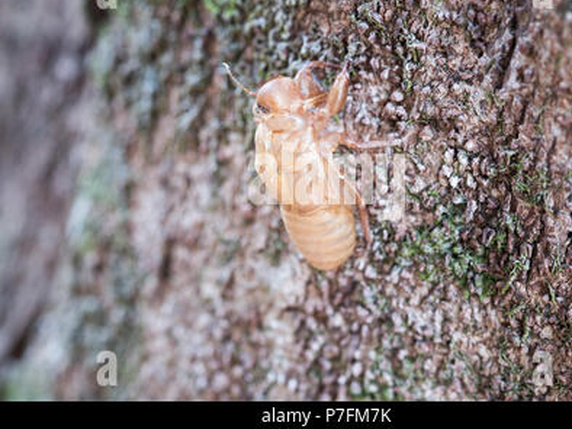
How far into the scene is the insect exoskeleton, counting from the camera in cm?
Answer:
10.5 cm
